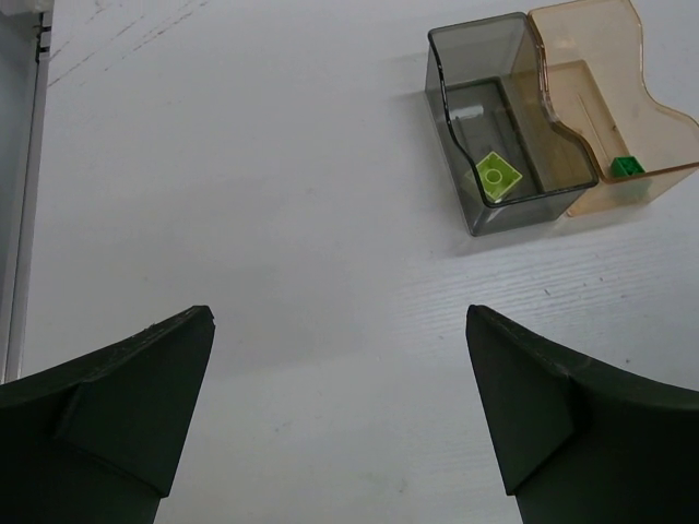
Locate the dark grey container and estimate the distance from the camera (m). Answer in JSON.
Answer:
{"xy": [508, 120], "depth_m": 0.376}

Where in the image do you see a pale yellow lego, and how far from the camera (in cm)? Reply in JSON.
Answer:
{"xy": [498, 178], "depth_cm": 33.9}

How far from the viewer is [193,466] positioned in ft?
0.996

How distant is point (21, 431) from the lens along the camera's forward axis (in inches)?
2.62

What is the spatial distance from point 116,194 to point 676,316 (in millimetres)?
469

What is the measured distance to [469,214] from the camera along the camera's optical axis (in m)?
0.337

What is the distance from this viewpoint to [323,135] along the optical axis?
38.5 centimetres

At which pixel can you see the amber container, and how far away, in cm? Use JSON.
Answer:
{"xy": [595, 110], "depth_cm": 37.4}

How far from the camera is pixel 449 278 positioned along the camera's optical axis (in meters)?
0.336

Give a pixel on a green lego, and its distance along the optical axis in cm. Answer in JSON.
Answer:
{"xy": [625, 166], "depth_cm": 34.4}

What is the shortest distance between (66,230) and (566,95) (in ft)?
1.511

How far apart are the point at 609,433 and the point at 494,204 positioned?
0.235m

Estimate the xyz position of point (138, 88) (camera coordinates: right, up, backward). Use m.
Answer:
(-0.211, 0.176, -0.416)

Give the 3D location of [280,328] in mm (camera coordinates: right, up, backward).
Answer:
(-56, -46, -332)

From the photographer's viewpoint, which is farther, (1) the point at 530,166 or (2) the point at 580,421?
(1) the point at 530,166

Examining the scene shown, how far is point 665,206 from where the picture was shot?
34.3cm

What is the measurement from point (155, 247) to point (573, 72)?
0.405m

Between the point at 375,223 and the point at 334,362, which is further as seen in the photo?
the point at 375,223

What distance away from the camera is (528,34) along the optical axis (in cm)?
33.2

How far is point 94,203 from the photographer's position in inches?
14.89

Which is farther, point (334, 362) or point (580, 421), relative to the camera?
point (334, 362)
